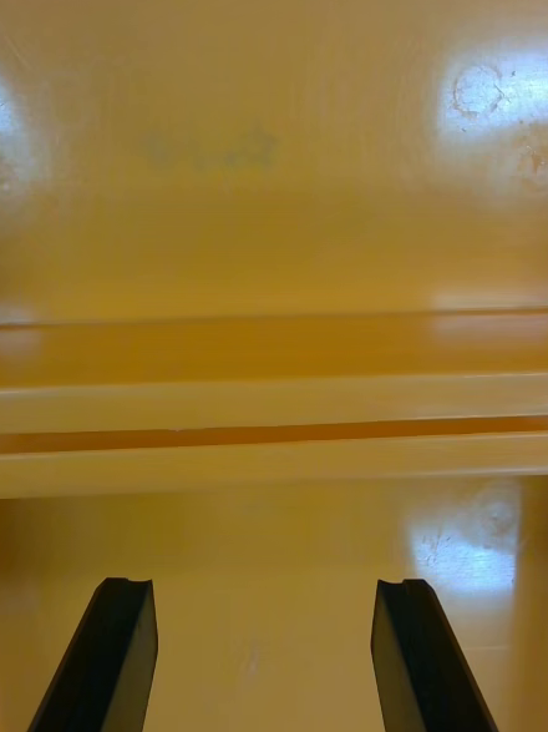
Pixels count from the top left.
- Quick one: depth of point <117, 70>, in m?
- Depth: 0.17 meters.
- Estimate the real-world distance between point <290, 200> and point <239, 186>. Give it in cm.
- Straight line: 2 centimeters.
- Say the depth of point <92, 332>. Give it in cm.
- The camera is 19 centimeters from point <92, 332>.
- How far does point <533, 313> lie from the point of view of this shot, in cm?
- Estimated at 21 centimeters.
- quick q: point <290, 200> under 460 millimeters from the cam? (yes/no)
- Yes.
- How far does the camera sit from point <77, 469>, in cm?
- Approximately 15 centimeters.
